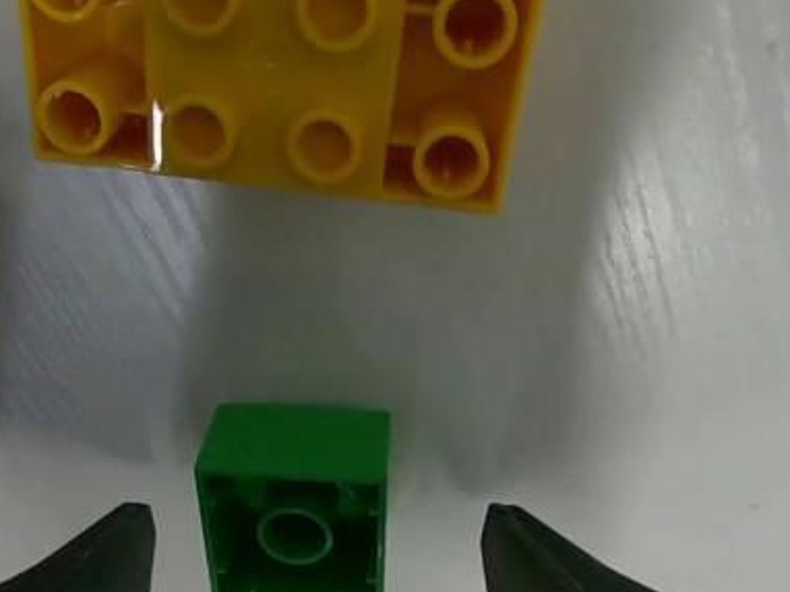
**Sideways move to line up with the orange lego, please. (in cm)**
Right: 0.3 centimeters.

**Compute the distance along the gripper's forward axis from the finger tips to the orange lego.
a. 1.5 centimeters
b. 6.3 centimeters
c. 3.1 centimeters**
a

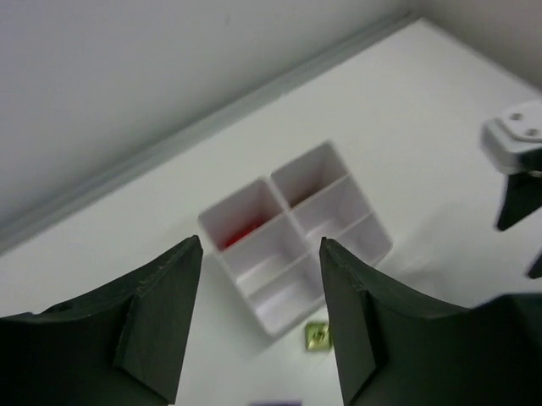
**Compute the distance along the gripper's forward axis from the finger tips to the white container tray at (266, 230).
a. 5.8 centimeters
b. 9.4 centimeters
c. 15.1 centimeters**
c

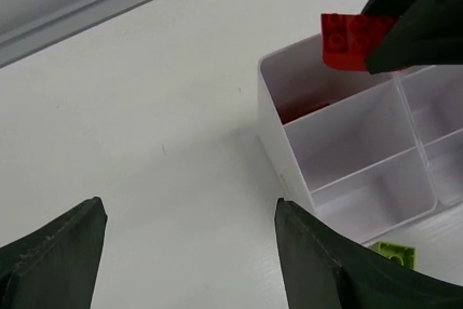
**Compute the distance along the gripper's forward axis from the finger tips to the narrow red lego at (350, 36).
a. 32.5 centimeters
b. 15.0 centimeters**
b

